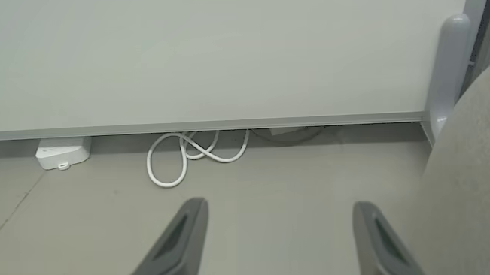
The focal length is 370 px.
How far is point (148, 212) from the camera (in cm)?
62.9
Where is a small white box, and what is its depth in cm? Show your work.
Location: (62, 152)
Opposite edges: (36, 154), (89, 152)
Apparent size = √((89 − 36)² + (154 − 152)²) = 53 px
Actual size ≈ 10.0 cm
Depth = focal length × actual size / apparent size = 370 × 10.0 / 53 = 69.8 cm
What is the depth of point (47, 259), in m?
0.58
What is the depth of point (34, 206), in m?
0.66
